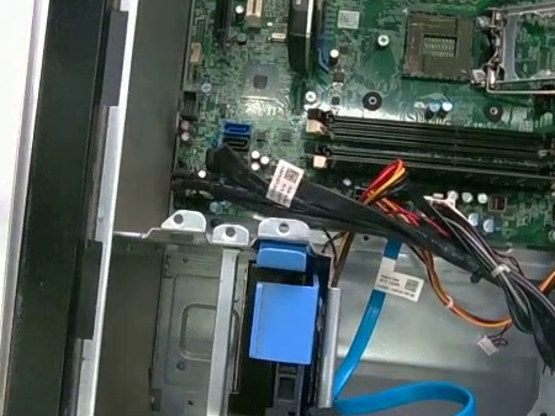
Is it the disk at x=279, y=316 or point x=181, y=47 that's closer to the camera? disk at x=279, y=316
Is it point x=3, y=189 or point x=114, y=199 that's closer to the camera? point x=114, y=199
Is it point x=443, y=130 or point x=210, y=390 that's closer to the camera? point x=210, y=390
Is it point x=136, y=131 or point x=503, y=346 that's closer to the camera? point x=136, y=131
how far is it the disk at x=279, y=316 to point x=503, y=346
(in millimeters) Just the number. 206
